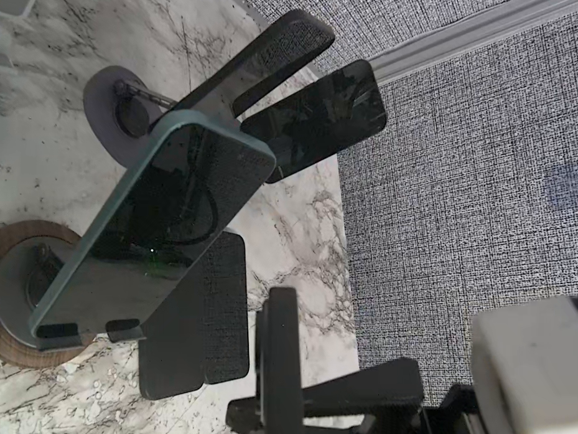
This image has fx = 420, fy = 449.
1. Kindly provide the distance between point <54, 155> and point <91, 172>. Use cm. Number only.
3.1
2. Check: point <498, 253> nearer than 30 cm to camera? Answer yes or no.
No
3. Judging from the image, how far is point <162, 415> from point <4, 338> in cm? Number only.
14.7
4. In terms of depth, which comes first from the camera: point <290, 252> or point <91, 172>?
point <91, 172>
